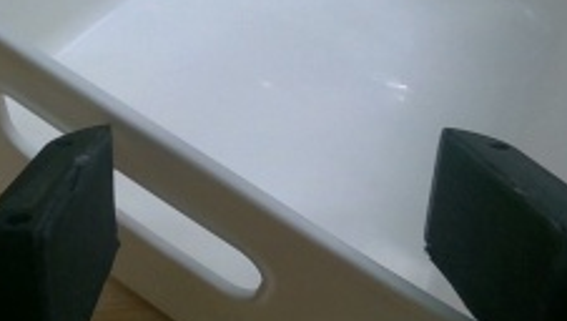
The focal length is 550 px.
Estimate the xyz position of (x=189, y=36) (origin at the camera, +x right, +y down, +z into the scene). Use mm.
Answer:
(-43, -56, 242)

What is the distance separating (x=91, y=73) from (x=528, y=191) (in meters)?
0.180

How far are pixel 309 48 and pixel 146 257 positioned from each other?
150 mm

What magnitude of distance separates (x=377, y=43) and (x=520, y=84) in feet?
0.237

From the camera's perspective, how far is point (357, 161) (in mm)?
225

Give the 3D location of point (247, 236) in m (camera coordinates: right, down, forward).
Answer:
(-0.007, 0.014, 0.104)

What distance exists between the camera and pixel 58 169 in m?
0.078

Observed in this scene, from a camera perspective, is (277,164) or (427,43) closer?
(277,164)

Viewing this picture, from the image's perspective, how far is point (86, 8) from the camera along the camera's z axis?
0.744ft

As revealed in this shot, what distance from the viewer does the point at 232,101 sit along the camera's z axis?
225 millimetres

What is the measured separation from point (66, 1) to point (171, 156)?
15.4cm

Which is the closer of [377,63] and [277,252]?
[277,252]

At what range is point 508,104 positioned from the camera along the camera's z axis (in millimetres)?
267

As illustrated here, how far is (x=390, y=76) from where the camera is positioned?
10.19 inches

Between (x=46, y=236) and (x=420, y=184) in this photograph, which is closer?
(x=46, y=236)

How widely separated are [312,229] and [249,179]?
11.5cm

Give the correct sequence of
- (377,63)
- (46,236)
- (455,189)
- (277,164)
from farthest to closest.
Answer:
(377,63), (277,164), (455,189), (46,236)

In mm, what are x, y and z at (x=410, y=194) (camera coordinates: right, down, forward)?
(49, 13, 222)

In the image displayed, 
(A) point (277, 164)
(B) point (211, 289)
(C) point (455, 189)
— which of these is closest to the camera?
(C) point (455, 189)

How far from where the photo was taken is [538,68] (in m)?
0.286

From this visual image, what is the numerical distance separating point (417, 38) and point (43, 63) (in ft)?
0.732

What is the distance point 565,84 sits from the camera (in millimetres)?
251

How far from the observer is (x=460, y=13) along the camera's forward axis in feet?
0.989
